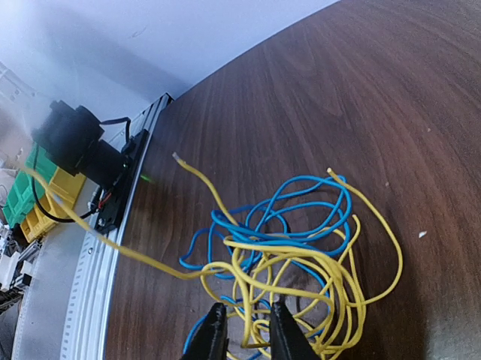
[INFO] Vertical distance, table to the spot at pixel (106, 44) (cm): 17.0
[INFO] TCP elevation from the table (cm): 4.7
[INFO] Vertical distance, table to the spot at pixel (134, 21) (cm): 16.0
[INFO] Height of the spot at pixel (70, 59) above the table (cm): 21.2
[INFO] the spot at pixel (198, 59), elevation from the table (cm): 1.9
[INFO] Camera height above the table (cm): 13.6
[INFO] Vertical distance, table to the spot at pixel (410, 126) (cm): 0.0
